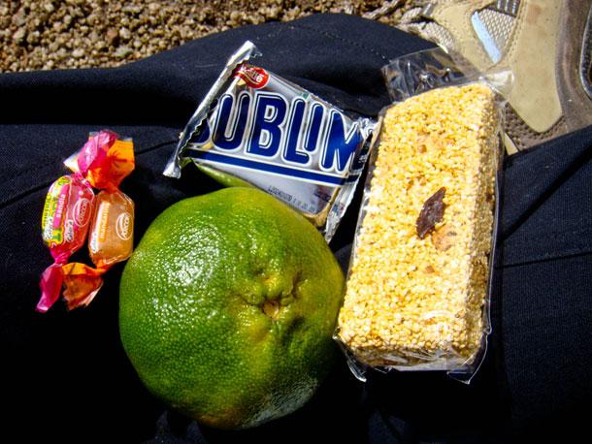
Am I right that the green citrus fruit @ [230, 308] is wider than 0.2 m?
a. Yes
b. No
b. No
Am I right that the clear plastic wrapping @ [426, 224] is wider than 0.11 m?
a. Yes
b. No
b. No
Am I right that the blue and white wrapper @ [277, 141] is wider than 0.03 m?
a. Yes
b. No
a. Yes
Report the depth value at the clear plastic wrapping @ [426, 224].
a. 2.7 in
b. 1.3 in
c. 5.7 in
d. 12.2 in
d. 12.2 in
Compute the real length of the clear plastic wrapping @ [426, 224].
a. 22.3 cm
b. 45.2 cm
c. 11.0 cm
c. 11.0 cm
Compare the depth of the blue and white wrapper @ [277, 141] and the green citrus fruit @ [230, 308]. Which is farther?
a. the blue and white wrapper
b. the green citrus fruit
a. the blue and white wrapper
